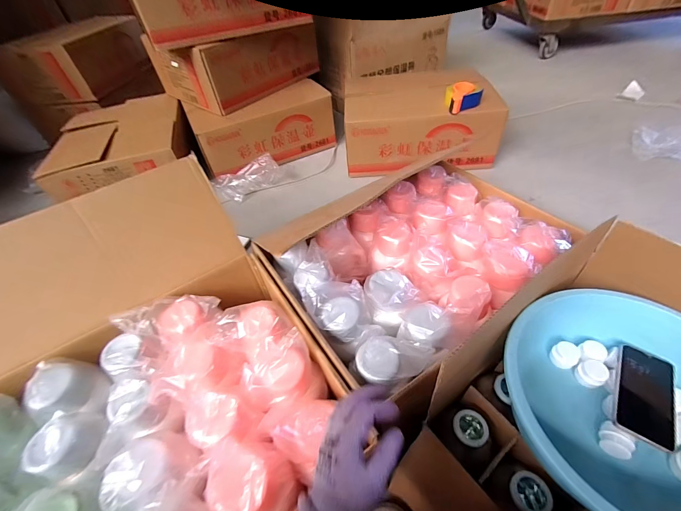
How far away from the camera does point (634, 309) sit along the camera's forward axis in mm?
534

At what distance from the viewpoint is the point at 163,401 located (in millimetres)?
566

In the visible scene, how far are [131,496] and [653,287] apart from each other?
0.93 m

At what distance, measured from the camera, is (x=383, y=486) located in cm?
30.4

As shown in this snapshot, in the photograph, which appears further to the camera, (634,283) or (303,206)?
(303,206)

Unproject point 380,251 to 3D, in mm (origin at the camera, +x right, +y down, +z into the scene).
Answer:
(106, -10, 820)

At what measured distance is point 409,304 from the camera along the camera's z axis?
25.22 inches

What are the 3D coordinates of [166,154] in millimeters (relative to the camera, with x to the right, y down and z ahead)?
(-648, -377, 1146)

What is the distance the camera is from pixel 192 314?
647mm

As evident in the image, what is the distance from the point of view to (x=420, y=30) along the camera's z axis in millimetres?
1646

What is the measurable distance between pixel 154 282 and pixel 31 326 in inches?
10.52

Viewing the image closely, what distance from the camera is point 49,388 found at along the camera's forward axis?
0.54 metres

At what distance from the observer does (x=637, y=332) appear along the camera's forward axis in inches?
21.58

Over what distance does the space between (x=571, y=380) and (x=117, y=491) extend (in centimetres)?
77.5

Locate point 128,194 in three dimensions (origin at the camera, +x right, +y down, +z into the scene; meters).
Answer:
(-0.501, -0.146, 0.730)

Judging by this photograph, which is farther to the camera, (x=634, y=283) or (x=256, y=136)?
(x=256, y=136)

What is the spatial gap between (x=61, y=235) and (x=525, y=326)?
91.3 cm

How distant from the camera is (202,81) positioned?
1251mm

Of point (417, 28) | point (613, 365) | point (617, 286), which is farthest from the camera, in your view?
point (417, 28)

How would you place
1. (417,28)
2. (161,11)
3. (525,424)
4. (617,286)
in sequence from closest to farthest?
(525,424) → (617,286) → (161,11) → (417,28)

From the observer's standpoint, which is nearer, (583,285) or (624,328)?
(624,328)

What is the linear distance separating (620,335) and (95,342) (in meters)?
1.01

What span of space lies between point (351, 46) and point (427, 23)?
1.533ft
